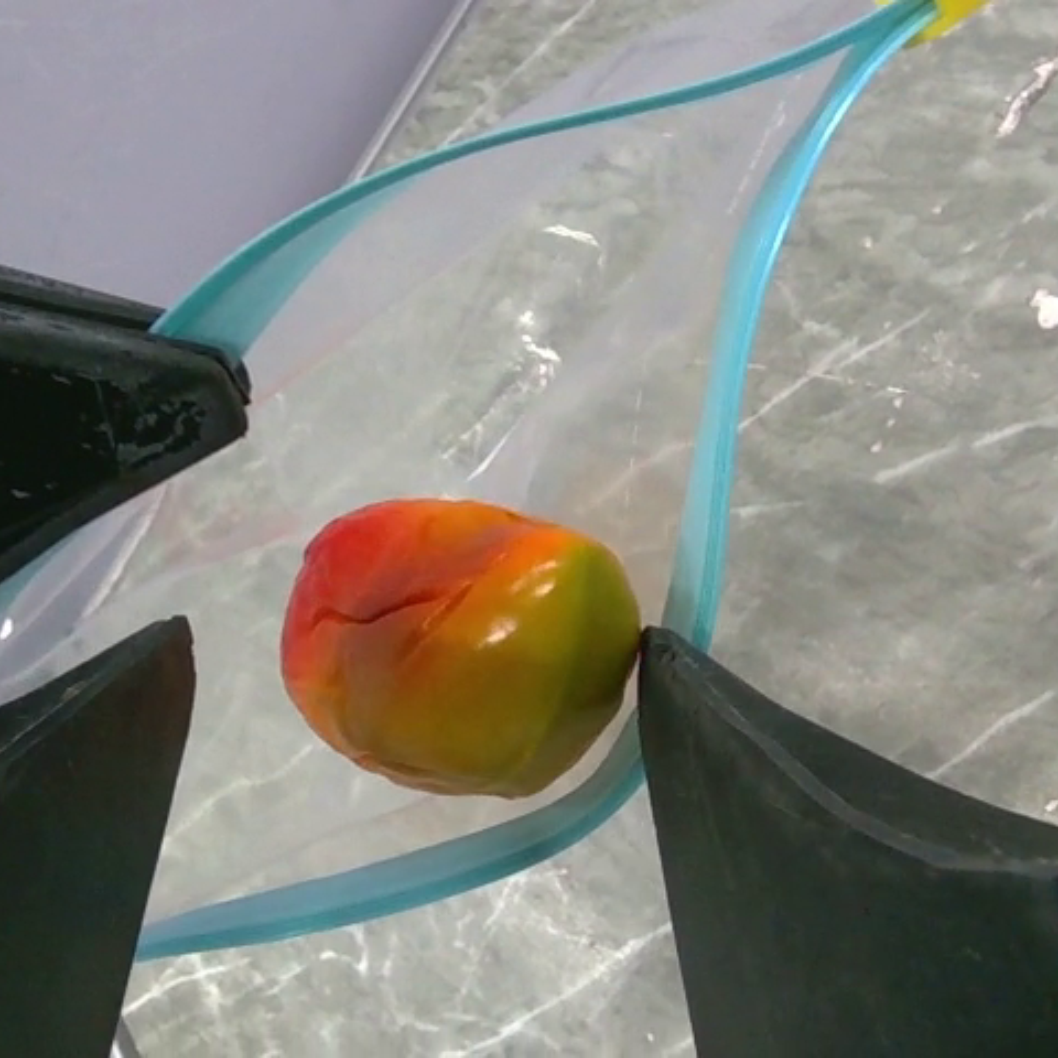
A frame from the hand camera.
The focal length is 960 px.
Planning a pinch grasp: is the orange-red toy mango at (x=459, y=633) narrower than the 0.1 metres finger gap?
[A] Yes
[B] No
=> [A] Yes
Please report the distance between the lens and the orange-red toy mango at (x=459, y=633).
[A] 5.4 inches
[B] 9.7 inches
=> [A] 5.4 inches
